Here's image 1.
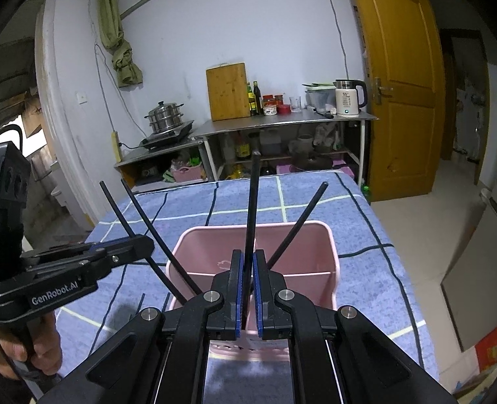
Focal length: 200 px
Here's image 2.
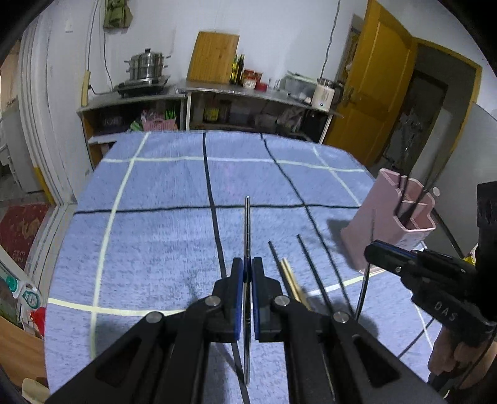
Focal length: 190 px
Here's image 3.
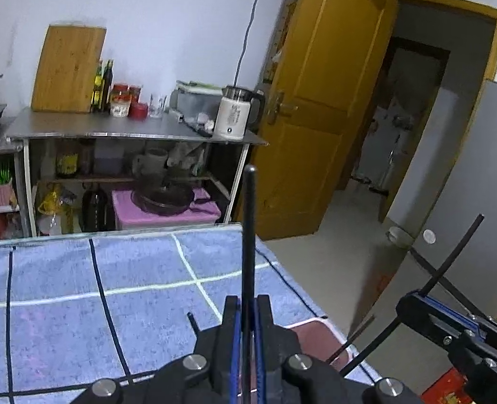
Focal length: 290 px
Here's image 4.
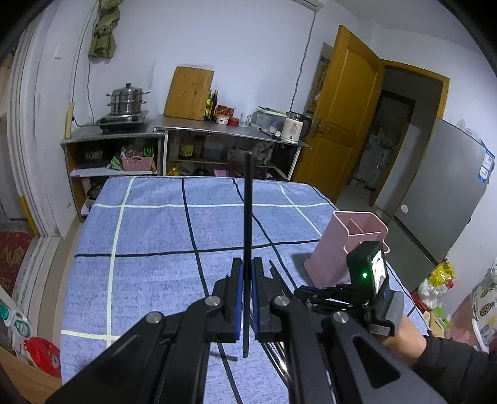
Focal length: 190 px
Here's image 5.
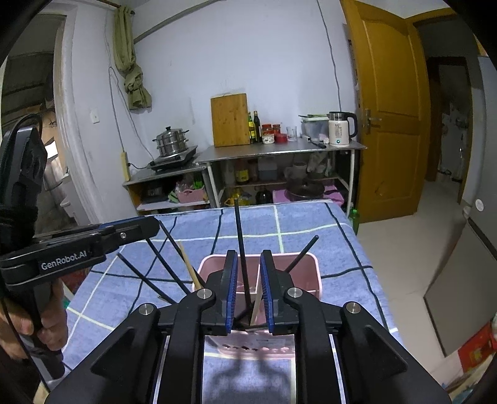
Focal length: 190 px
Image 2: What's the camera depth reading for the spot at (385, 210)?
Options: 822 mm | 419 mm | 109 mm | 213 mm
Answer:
213 mm
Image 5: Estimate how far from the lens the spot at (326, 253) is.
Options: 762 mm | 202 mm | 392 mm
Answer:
392 mm
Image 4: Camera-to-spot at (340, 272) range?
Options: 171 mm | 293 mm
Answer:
293 mm
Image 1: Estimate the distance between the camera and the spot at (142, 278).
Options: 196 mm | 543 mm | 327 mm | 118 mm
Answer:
327 mm
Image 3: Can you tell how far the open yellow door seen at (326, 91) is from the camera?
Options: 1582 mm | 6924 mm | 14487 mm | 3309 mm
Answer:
1582 mm
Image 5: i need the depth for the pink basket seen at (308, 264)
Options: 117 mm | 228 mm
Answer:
228 mm
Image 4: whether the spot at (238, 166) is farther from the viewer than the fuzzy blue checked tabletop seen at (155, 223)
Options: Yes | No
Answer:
Yes
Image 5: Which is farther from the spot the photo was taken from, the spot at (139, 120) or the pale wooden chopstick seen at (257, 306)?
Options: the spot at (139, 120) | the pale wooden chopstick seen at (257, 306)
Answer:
the spot at (139, 120)
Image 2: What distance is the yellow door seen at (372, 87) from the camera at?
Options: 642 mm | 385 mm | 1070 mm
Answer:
1070 mm
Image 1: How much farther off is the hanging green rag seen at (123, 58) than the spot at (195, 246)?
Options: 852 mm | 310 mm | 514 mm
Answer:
852 mm
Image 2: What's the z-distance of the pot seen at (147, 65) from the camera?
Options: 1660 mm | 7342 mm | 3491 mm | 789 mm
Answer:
789 mm
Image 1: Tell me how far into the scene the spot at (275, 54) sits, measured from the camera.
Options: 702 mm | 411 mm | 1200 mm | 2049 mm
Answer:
1200 mm
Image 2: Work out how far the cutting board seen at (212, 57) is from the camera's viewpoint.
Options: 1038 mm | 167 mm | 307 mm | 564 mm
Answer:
1038 mm
